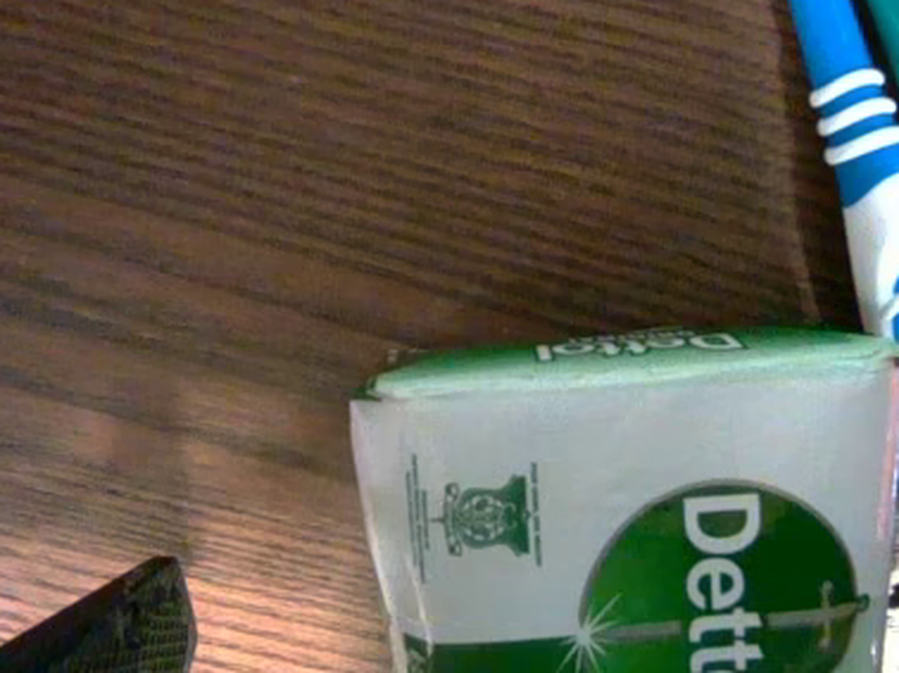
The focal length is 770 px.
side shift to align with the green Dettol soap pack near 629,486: 1.0 centimeters right
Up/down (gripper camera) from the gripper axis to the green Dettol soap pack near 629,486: Up
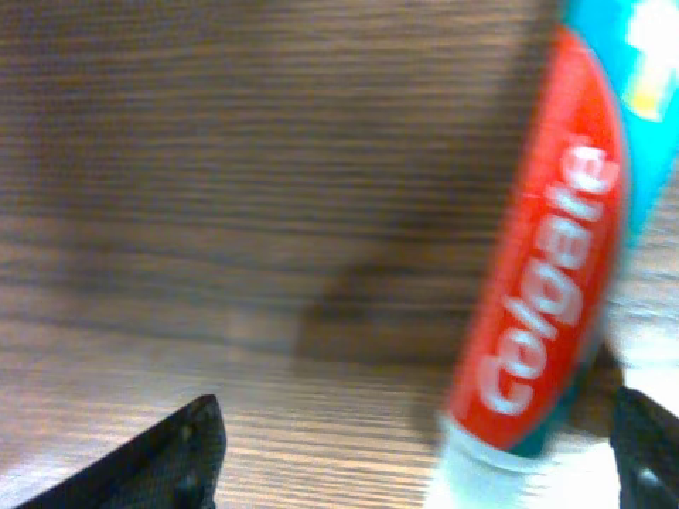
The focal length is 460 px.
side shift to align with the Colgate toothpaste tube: 3.7 centimeters right
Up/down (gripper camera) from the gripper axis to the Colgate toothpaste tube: Up
